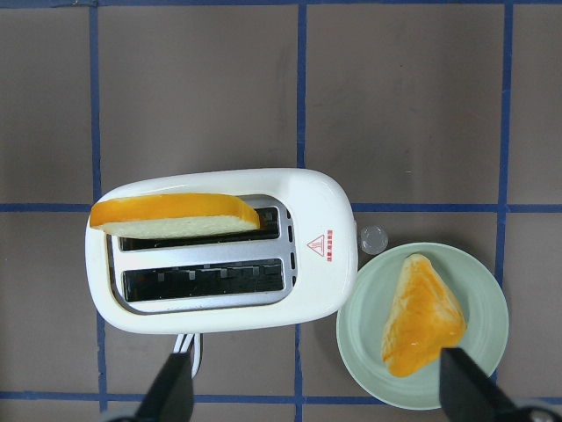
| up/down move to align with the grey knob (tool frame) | 0.8 inches up |
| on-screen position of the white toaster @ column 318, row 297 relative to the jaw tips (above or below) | above |
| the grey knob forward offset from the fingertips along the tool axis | 7.2 inches |
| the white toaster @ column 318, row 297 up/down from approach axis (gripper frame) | 1.0 inches down |
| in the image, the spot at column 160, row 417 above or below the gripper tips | below |
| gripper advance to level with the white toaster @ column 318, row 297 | 6.5 inches |
